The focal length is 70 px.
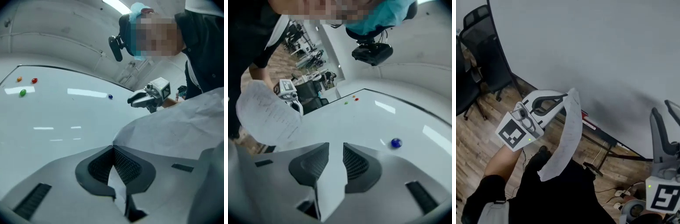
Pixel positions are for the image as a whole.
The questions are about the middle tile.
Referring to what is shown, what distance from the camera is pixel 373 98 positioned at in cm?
41.0

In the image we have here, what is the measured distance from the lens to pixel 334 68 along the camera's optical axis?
3.833 metres

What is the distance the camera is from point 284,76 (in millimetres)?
1630

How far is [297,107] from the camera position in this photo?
280mm

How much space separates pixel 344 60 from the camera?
320.5 cm

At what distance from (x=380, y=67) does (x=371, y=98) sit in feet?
8.053

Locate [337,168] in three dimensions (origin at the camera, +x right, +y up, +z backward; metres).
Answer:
(-0.004, -0.158, -0.154)

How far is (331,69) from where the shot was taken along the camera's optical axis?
3.857 m

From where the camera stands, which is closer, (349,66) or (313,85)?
(313,85)

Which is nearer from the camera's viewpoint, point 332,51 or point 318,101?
point 318,101

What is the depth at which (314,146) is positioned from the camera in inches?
3.47

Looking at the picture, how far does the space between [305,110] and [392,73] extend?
2.740 meters

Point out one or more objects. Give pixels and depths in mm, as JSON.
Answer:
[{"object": "bare whiteboard", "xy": [372, 122], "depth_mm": 243}]

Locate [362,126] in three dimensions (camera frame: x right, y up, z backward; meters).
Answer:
(0.086, -0.057, -0.249)

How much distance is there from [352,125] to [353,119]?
39 millimetres

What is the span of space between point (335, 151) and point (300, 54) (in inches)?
173.46

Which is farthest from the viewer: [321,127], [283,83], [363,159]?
[321,127]

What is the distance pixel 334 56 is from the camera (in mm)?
3463
